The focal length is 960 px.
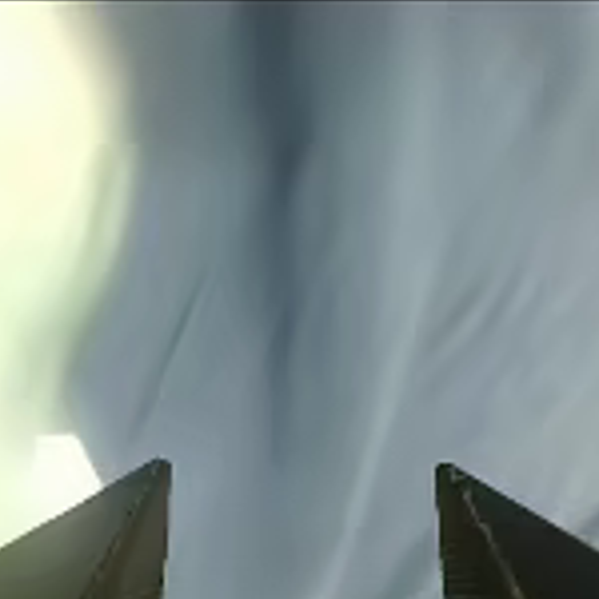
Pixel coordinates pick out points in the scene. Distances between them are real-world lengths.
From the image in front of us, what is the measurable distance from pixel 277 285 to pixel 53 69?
0.09 meters

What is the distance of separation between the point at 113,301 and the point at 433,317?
0.366ft

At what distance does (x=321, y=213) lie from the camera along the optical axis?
0.876ft

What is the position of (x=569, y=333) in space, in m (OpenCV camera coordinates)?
(0.099, 0.012, 0.351)

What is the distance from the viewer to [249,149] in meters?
0.25

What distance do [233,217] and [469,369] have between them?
4.56 inches

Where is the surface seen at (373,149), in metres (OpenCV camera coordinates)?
(0.021, -0.042, 0.269)

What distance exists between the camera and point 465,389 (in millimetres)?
330

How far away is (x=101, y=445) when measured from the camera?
25.4 cm

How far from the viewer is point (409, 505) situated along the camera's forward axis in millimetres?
337

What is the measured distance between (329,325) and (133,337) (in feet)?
0.20

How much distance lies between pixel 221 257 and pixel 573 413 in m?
0.18

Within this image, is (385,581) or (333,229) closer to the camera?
(333,229)

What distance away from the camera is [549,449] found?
373mm

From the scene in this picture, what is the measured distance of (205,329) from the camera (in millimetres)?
259

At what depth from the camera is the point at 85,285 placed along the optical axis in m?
0.23

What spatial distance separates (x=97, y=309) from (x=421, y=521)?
16.2 cm

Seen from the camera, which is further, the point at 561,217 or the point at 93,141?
the point at 561,217

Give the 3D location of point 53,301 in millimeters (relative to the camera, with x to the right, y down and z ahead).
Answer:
(-59, 1, 231)

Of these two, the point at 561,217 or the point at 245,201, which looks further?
the point at 561,217

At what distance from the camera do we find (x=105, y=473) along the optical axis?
0.847 ft
